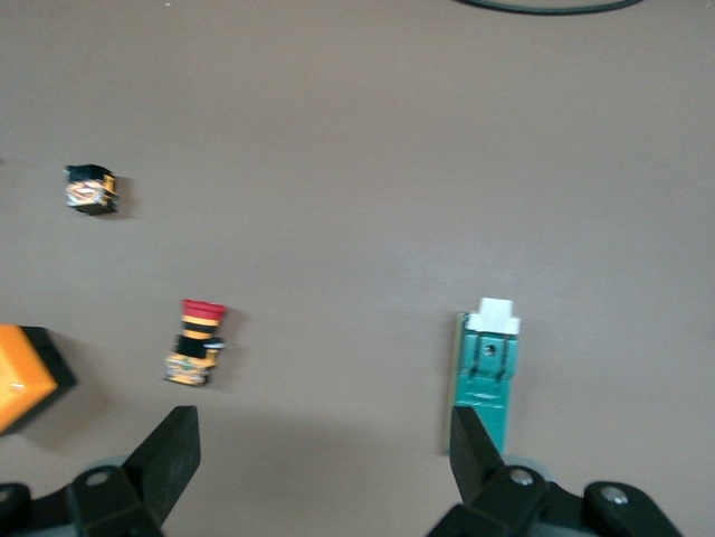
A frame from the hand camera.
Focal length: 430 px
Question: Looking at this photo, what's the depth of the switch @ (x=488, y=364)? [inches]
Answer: It's 13.4 in away.

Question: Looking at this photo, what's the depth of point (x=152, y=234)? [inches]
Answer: It's 17.0 in away.

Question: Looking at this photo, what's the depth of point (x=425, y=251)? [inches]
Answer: It's 16.1 in away.

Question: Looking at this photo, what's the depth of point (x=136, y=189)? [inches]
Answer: It's 17.3 in away.

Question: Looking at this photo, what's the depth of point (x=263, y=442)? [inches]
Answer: It's 15.3 in away.

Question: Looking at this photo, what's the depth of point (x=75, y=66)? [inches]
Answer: It's 18.5 in away.

